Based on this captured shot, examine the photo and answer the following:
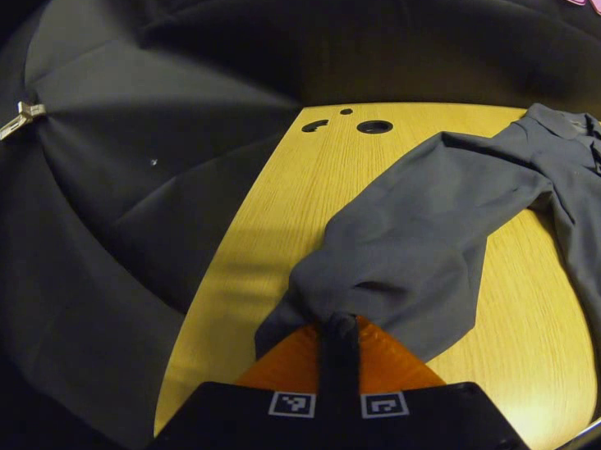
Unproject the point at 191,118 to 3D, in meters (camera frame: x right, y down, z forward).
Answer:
(-0.188, -0.195, 0.379)

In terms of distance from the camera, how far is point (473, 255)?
155 mm

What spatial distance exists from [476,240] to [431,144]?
14.9 cm

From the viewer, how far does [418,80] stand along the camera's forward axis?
13.78 inches

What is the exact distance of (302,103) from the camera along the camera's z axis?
1.420 feet

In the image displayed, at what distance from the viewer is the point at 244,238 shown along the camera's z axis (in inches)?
9.22

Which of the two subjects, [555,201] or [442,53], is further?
[442,53]

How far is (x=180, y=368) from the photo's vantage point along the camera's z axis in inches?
5.89

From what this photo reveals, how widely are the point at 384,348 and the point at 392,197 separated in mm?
152

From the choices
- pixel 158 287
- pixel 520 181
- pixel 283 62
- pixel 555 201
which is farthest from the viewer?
pixel 158 287

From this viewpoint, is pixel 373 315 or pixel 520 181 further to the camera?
pixel 520 181

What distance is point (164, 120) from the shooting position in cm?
35.8

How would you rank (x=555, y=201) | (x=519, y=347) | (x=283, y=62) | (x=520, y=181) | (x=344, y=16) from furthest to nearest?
(x=283, y=62), (x=344, y=16), (x=520, y=181), (x=555, y=201), (x=519, y=347)

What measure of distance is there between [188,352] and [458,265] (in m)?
0.201

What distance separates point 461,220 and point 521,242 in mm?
60

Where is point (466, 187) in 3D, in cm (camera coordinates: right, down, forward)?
(15.0, -3.8, 20.1)

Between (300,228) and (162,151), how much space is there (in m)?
0.311

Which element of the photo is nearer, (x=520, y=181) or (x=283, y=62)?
(x=520, y=181)

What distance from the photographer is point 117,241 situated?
1.201 ft

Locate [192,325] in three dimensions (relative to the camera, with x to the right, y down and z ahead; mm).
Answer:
(-85, 87, 177)

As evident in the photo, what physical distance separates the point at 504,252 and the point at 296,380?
17.5 cm

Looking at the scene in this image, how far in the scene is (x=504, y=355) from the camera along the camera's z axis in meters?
0.102

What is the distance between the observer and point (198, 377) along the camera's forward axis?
14.2 centimetres
